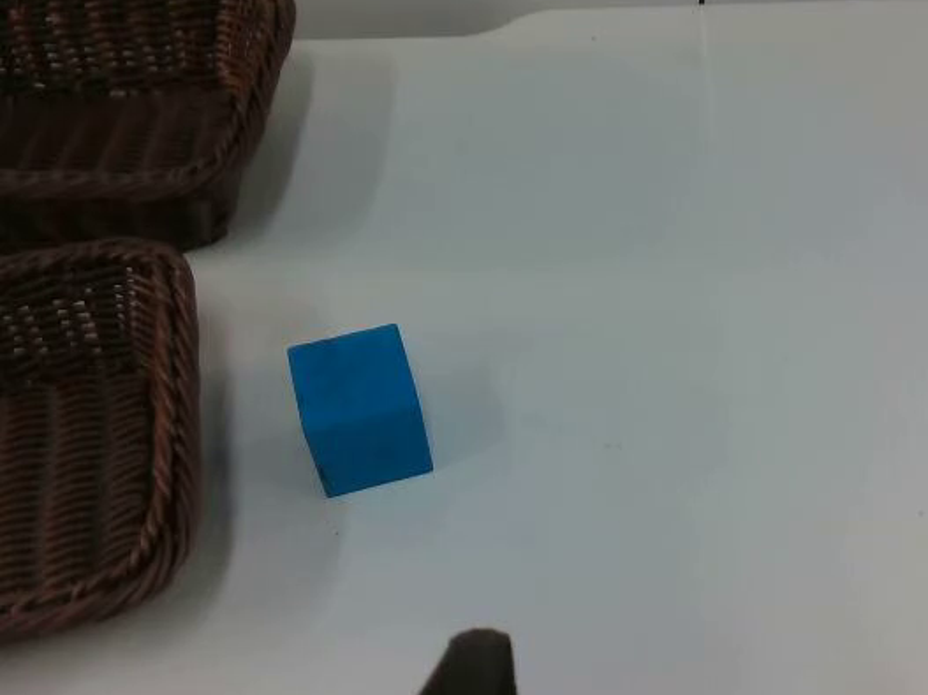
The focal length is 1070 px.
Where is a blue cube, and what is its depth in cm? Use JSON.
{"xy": [354, 387], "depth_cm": 45.0}
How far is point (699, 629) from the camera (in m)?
0.426
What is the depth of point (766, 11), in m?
0.717
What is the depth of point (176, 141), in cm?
61.7
